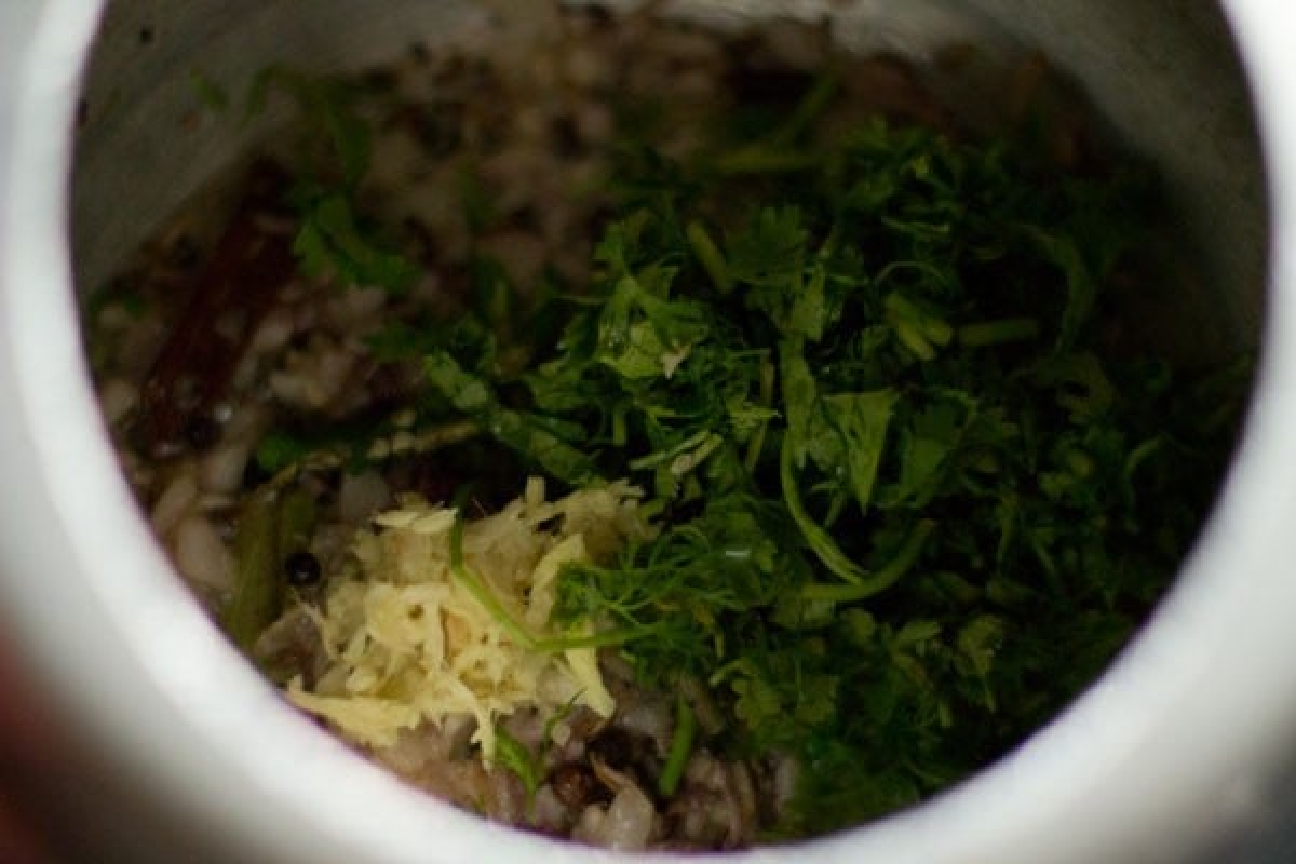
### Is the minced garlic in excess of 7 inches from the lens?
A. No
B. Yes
B

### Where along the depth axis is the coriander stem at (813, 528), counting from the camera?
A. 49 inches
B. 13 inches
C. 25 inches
B

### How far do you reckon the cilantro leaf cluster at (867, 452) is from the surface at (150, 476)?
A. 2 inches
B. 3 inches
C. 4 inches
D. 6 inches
C

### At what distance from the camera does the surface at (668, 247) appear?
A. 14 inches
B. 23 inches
A

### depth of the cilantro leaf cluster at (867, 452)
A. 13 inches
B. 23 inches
A

